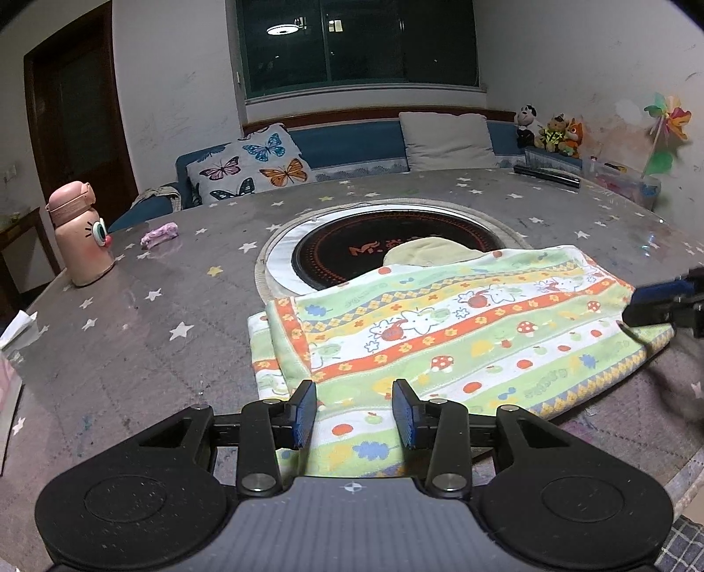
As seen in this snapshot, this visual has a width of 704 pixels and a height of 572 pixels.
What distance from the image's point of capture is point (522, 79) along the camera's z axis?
179.0 centimetres

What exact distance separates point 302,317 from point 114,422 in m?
0.16

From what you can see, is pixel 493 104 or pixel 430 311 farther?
pixel 493 104

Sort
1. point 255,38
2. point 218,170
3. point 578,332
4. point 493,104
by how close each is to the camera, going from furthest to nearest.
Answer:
point 493,104 > point 255,38 > point 218,170 > point 578,332

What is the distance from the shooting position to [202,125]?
1638mm

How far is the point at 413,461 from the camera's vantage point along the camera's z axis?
0.13 meters

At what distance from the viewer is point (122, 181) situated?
1.74 metres

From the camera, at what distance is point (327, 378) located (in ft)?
0.59

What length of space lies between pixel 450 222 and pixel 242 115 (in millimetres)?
2078

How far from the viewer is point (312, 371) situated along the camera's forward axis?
0.19 metres

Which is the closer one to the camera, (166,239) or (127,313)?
(127,313)

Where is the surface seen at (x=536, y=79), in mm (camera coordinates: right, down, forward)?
(1317, -1659, 1660)

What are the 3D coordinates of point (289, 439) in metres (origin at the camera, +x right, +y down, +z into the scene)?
(-0.021, 0.042, 0.098)

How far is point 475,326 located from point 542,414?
0.07 m

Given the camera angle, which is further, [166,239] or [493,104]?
[493,104]

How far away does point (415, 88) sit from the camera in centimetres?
220.6

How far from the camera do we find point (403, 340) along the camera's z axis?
19.9cm

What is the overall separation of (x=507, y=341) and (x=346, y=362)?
100 millimetres

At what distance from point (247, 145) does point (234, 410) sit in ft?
5.68

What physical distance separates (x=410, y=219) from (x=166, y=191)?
1.59m

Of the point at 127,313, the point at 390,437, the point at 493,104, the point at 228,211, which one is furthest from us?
the point at 493,104

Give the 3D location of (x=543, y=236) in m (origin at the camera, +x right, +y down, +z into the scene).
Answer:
(0.235, -0.090, 0.353)

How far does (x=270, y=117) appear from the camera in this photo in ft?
7.03
